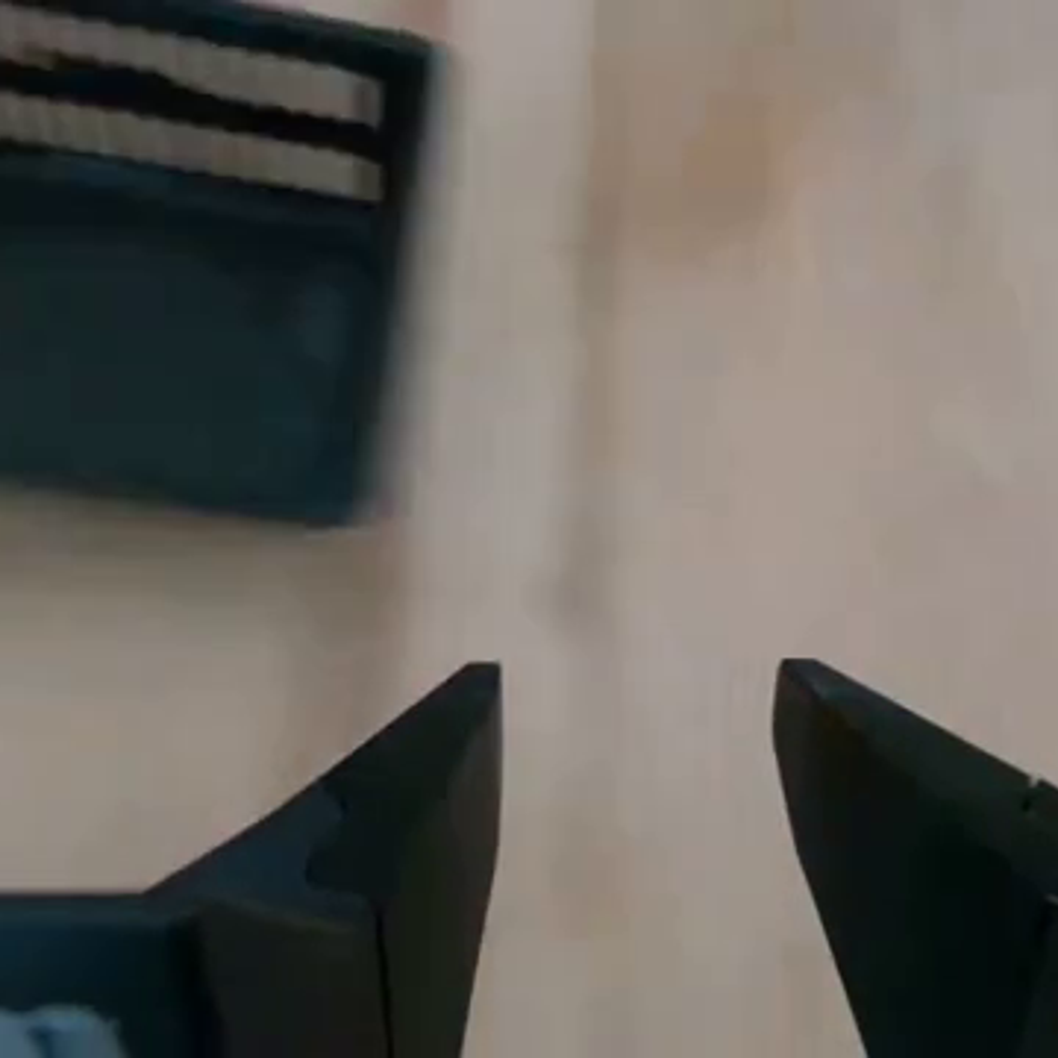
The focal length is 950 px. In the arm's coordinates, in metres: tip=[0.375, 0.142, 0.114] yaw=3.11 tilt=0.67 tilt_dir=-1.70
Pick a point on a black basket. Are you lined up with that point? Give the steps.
Black basket: at (1, 224)
Spot straight below the gripper: (548, 765)
Gap right in the image ≈ -0.138 m
Gap up in the image ≈ 0.130 m
Image right, in the arm's axes = (cos(yaw), sin(yaw)) = (cos(3.11), sin(3.11)) = (-1.000, 0.032)
Image up, in the arm's axes = (-sin(yaw), cos(yaw)) = (-0.032, -1.000)
Move = gap right × image right + gap up × image up = -0.138 × (-1.000, 0.032) + 0.130 × (-0.032, -1.000) = (0.134, -0.134) m
New position = tip + move = (0.375, 0.142) + (0.134, -0.134) = (0.509, 0.008) m
Length of the move = √(0.134² + (-0.134)²) = 0.190 m
Lined up (within 0.02 m)? 0.190 ≥ 0.02, so no
